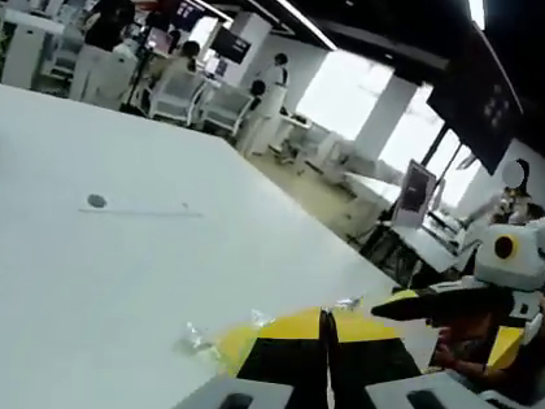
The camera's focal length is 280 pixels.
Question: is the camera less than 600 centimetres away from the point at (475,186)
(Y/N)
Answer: Y

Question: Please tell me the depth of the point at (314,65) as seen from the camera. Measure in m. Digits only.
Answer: 5.391

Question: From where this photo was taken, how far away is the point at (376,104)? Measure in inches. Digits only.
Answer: 188.3

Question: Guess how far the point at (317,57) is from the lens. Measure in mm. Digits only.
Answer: 5365

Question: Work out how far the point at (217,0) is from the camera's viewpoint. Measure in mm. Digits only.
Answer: 5392

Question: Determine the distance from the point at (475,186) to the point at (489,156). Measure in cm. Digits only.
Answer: 371.9

